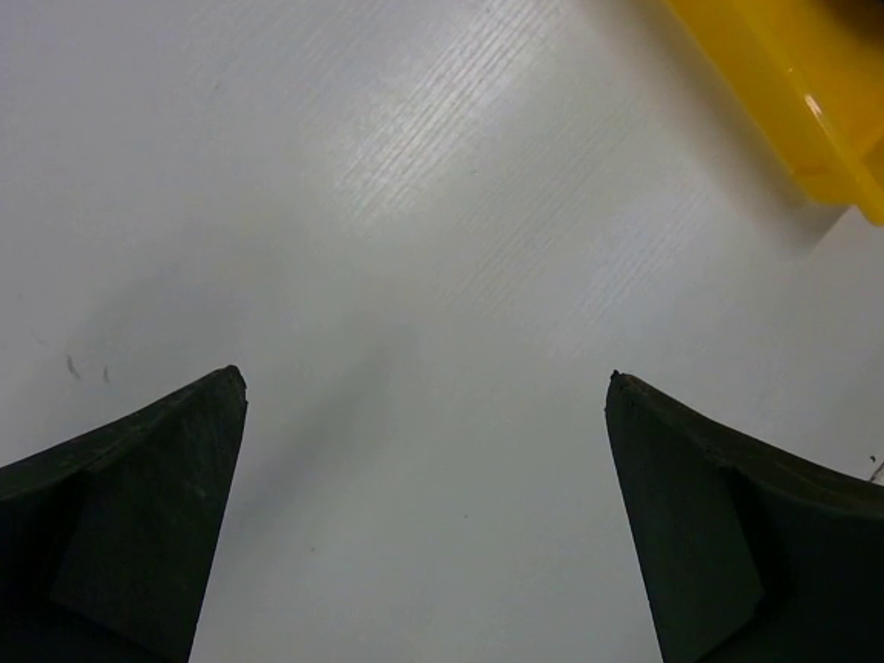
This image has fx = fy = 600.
The off-center distance of the bin located at (789, 65) from the gripper centerline is 194 mm to the right.
Projected onto the approach axis, the distance from the fingertips to the bin located at (789, 65) comes to 235 mm.
